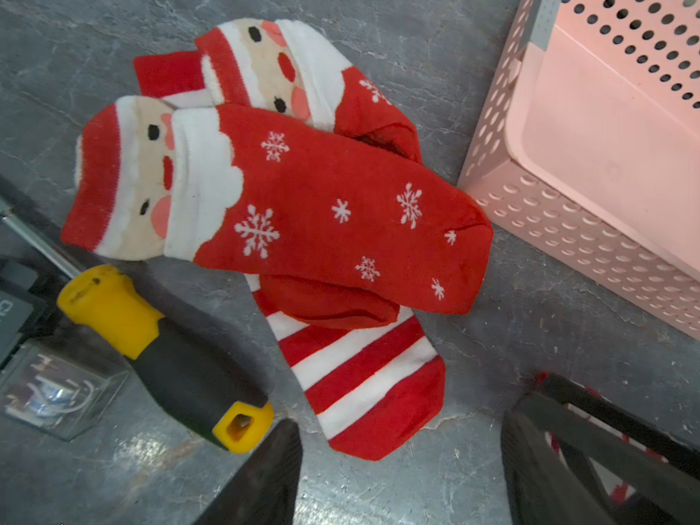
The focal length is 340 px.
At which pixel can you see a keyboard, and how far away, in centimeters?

No keyboard visible

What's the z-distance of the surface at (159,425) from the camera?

18.7 cm

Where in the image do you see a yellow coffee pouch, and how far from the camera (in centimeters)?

Yellow coffee pouch not visible

